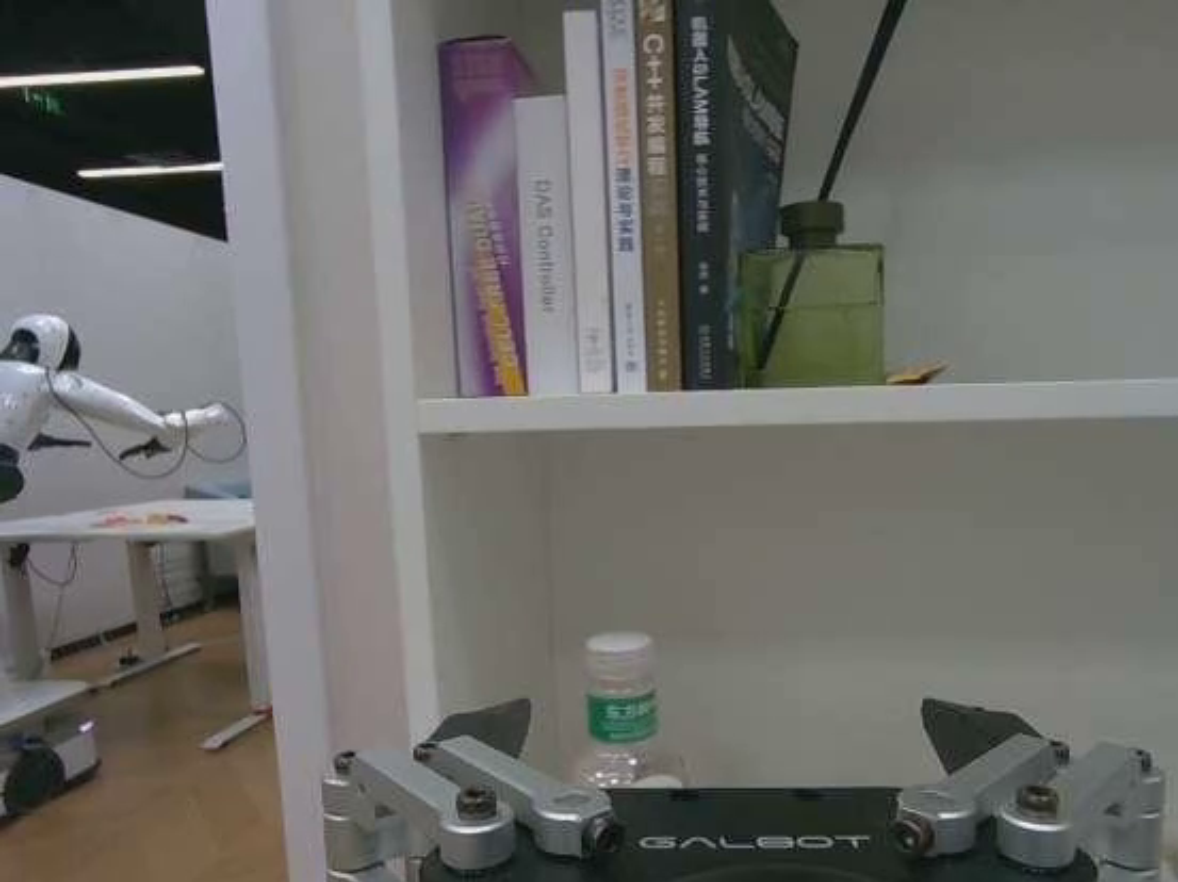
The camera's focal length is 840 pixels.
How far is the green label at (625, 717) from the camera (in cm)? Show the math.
Physical span ≈ 3.9 cm
Opposite edges: (589, 717), (657, 717)
Apparent span = 657 - 589 = 68 px
Depth = focal length × physical span / apparent span = 840 × 3.9 / 68 = 48.2 cm
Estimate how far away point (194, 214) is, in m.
5.06
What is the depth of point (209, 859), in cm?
203.7
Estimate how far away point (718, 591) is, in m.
0.68
